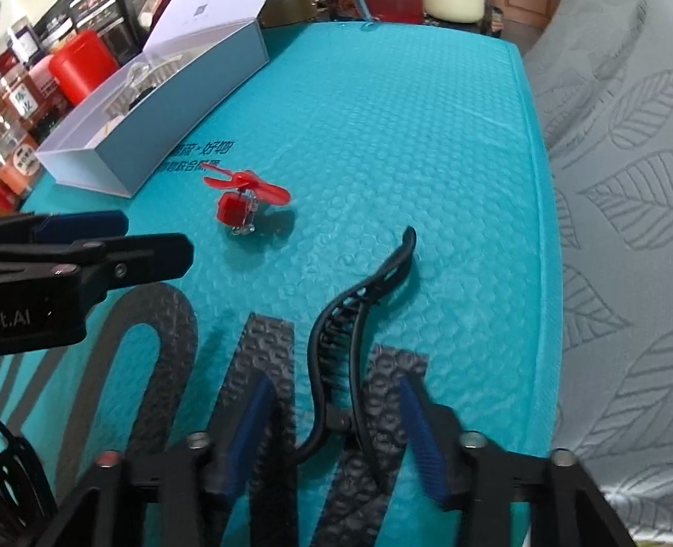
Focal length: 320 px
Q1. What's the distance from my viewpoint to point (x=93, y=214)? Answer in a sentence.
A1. From the lens, point (x=93, y=214) is about 138 millimetres away.

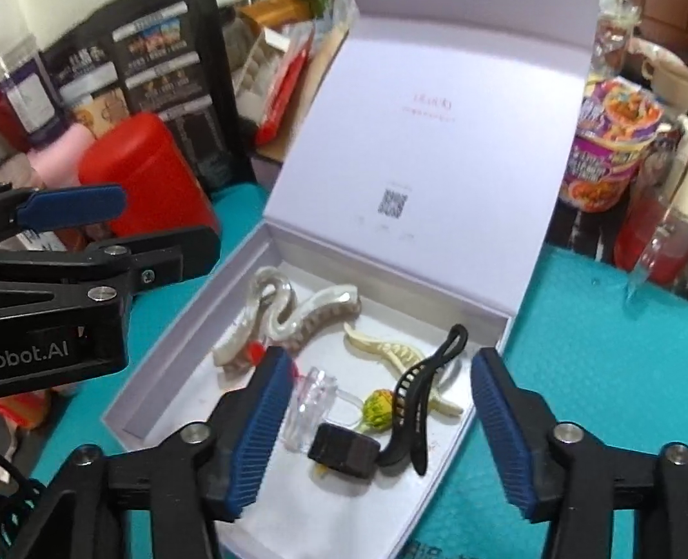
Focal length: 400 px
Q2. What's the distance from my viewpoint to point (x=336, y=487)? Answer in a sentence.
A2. From the lens, point (x=336, y=487) is about 253 millimetres away.

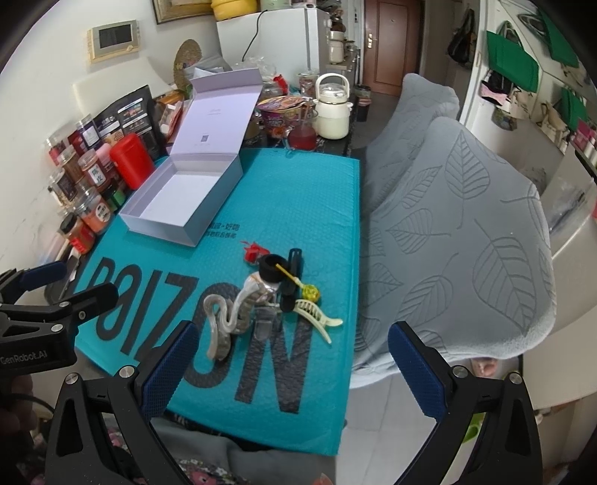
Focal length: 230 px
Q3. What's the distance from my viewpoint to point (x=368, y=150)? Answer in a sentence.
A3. From the lens, point (x=368, y=150) is about 888 millimetres away.

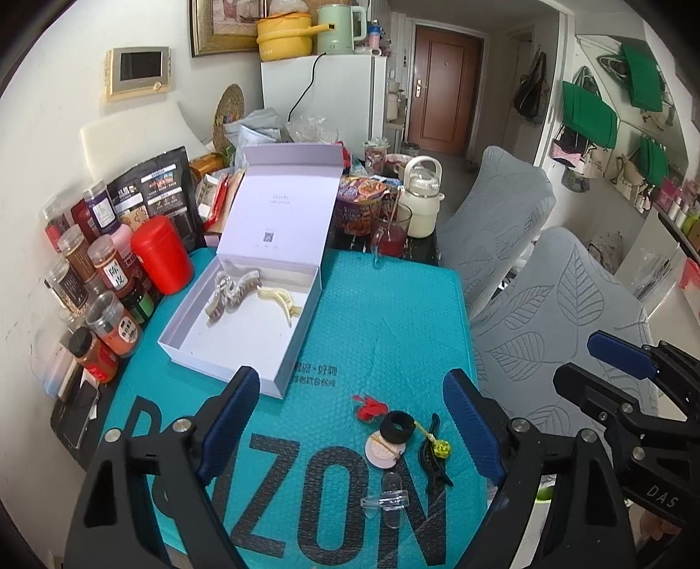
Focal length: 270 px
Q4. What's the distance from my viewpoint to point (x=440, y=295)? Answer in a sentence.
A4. From the lens, point (x=440, y=295) is about 489 millimetres away.

